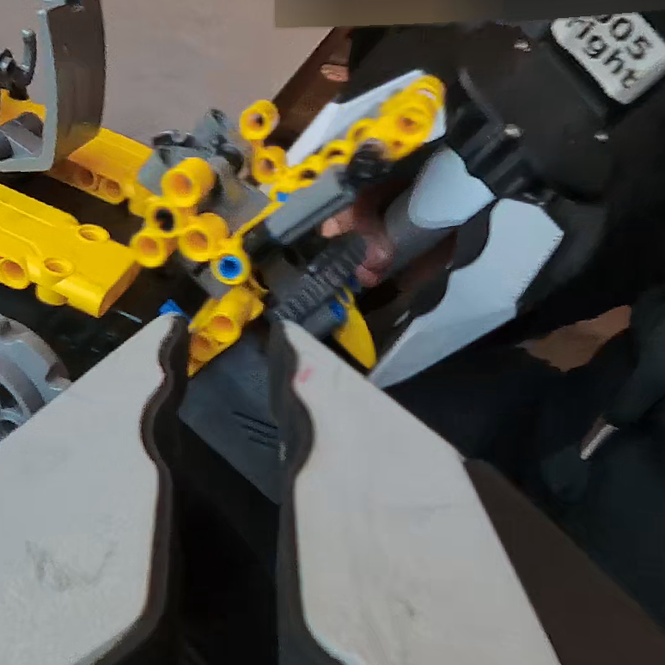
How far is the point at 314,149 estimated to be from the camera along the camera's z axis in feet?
0.697

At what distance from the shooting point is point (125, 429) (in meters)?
0.096

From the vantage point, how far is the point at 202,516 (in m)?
0.154

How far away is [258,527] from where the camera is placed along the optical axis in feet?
0.518

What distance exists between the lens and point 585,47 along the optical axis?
0.275 metres

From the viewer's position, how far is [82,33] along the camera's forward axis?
149mm
